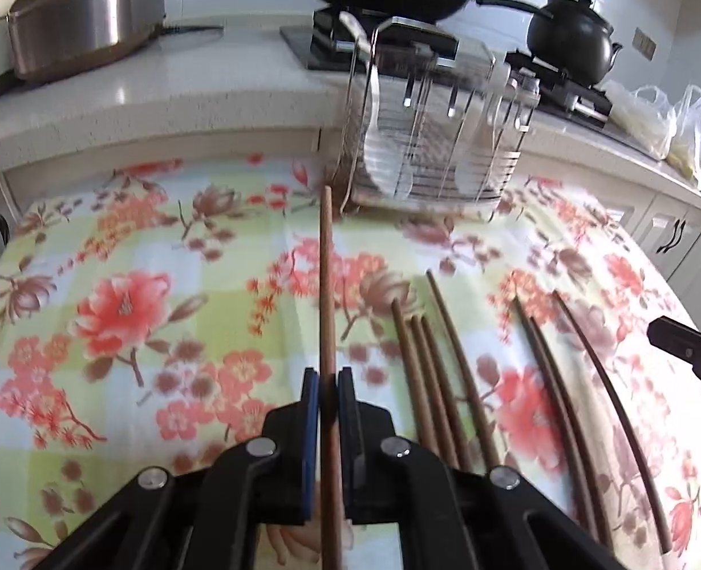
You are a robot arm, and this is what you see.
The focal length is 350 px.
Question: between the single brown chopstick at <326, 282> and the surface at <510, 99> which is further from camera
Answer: surface at <510, 99>

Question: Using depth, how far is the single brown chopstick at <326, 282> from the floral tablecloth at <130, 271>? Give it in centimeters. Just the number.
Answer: 17.5

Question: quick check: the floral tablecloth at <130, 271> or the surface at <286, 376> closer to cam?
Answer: surface at <286, 376>

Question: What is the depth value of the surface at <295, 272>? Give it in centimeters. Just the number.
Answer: 25.9

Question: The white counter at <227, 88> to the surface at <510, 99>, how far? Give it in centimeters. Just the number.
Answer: 24.2

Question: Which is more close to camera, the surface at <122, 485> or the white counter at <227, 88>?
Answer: surface at <122, 485>

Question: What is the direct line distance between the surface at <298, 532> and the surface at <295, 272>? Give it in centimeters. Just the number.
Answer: 17.8

